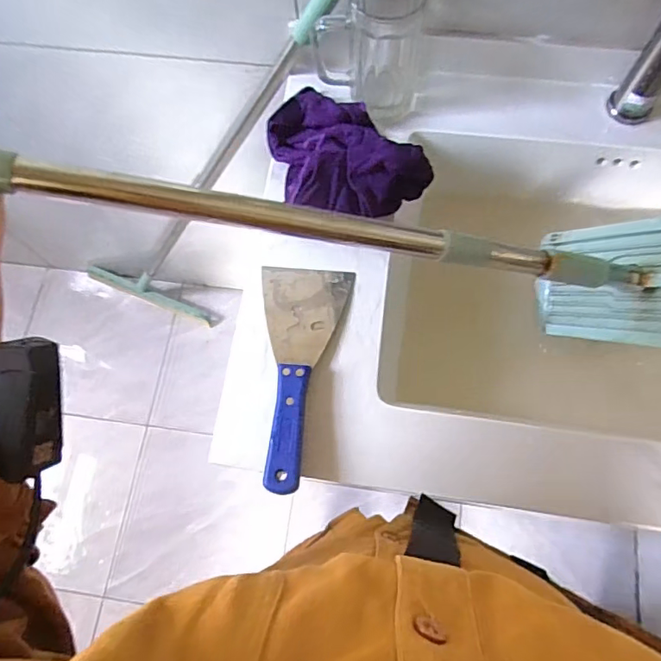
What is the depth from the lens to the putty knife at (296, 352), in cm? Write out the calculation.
Edges: (292, 268), (292, 494)
Physical size parallel to the image plane ≈ 22.0 cm
Size in the image = 494 - 268 = 226 px
Focal length ≈ 520 px
Depth = focal length × physical size / size in the image = 520 × 22.0 / 226 = 50.6 cm
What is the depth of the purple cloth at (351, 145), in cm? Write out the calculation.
Edges: (270, 152), (424, 152)
Physical size parallel to the image plane ≈ 16.6 cm
Size in the image = 424 - 270 = 154 px
Depth = focal length × physical size / size in the image = 520 × 16.6 / 154 = 56.1 cm
